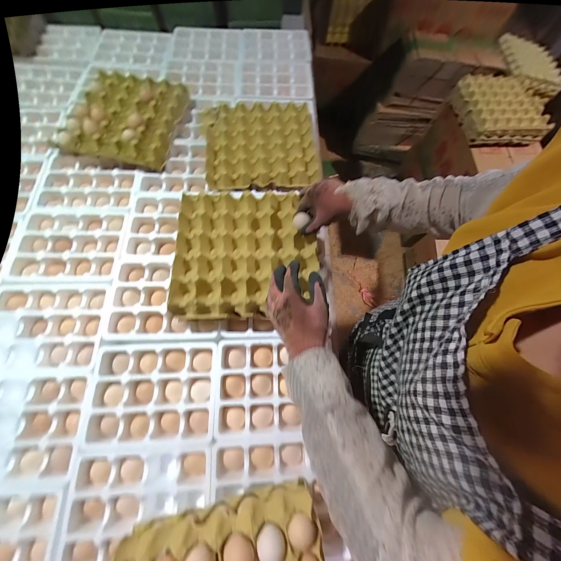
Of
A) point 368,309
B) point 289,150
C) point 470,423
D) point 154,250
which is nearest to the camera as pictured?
point 470,423

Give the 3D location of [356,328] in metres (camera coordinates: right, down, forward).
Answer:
(0.187, 0.119, 0.600)

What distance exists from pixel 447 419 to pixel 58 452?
0.651 m

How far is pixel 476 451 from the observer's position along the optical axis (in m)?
0.161

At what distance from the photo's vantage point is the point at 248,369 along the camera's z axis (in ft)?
1.627

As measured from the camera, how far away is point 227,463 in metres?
0.459

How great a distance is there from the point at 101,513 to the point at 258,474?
29.4cm

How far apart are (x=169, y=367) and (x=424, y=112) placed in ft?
7.364

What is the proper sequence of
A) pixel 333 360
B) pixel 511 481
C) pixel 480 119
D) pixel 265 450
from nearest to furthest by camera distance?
1. pixel 511 481
2. pixel 333 360
3. pixel 265 450
4. pixel 480 119

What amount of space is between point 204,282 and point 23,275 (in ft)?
1.475

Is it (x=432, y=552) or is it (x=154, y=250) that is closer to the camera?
(x=432, y=552)

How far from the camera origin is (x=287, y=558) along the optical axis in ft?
1.119

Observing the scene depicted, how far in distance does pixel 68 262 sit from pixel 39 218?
15.9cm

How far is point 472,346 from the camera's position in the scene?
0.190m

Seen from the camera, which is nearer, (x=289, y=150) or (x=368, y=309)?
(x=289, y=150)

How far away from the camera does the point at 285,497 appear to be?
391 millimetres

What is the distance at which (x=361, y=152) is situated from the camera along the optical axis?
2.016m

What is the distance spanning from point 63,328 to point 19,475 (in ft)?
0.882

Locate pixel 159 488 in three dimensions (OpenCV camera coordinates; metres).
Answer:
(-0.216, 0.372, 0.436)

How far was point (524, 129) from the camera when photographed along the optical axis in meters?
1.058

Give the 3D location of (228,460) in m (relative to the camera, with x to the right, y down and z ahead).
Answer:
(-0.097, 0.340, 0.459)

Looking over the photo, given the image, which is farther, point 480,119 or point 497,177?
point 480,119

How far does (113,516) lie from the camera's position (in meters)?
0.425
